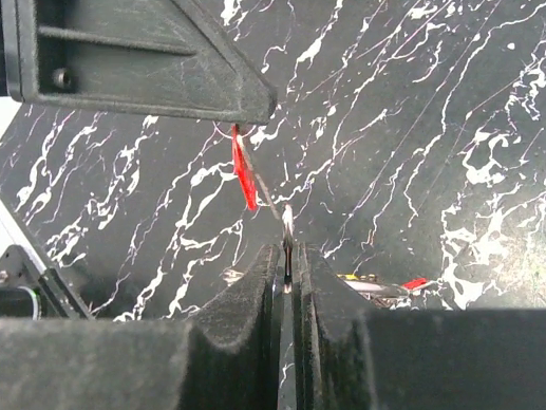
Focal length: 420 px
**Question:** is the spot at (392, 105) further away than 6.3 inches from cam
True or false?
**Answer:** true

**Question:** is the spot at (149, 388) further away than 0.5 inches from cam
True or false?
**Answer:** true

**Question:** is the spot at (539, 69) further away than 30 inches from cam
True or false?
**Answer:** false

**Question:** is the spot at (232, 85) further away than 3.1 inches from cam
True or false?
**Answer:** true

